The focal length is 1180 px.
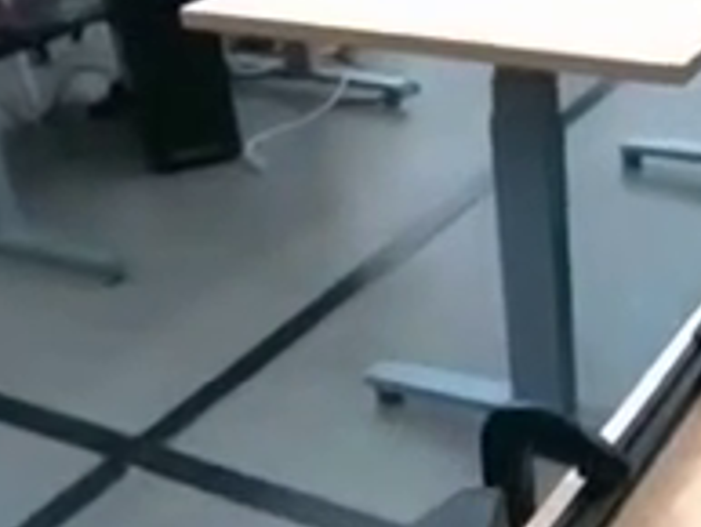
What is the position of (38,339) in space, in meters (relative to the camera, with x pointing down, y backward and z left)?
(0.172, -2.758, 0.654)

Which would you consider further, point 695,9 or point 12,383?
point 12,383

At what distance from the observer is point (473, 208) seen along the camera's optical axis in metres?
3.065

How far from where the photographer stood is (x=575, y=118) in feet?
11.302

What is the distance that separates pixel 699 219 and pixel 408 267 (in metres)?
0.709

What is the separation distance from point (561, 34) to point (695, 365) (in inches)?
33.08

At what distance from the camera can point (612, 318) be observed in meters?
2.437

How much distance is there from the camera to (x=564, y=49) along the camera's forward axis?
56.60 inches

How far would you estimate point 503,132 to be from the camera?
1.822 meters

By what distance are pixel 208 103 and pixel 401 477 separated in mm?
1713

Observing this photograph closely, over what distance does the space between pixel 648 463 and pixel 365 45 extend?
40.38 inches

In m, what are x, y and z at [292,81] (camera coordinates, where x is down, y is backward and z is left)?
(-0.598, -4.108, 0.168)

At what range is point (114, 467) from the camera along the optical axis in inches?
89.97

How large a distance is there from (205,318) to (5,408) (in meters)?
0.460

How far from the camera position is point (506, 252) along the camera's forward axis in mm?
1937

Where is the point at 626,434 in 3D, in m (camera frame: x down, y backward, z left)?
(0.102, -0.684, -0.164)

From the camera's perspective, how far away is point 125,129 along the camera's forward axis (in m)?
3.893

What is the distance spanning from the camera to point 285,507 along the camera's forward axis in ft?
6.892

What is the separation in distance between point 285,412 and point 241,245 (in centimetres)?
79.2
